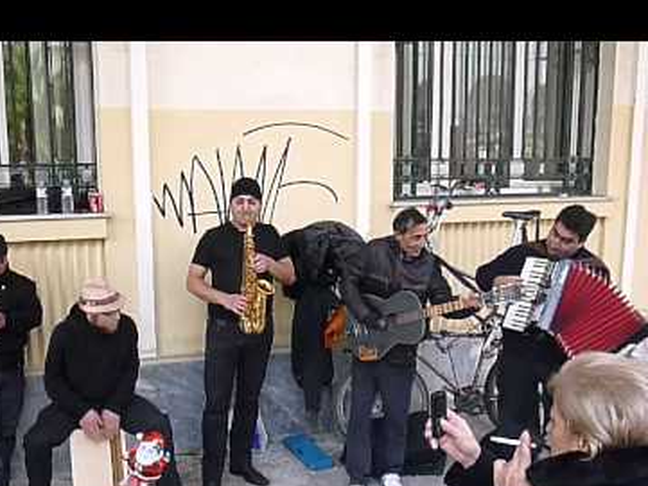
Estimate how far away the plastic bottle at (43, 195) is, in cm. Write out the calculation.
Endpoints: (40, 178), (43, 215)
Physical size ≈ 23.0 cm
Apparent size = √((43 - 40)² + (215 - 178)²) = 37 px
Focal length ≈ 790 px
Distance = focal length × physical size / apparent size = 790 × 23.0 / 37 = 491.1 cm
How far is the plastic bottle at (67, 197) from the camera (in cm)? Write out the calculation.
Endpoints: (66, 179), (67, 214)
Physical size ≈ 22.1 cm
Apparent size = √((67 - 66)² + (214 - 179)²) = 35 px
Distance = focal length × physical size / apparent size = 790 × 22.1 / 35 = 498.8 cm
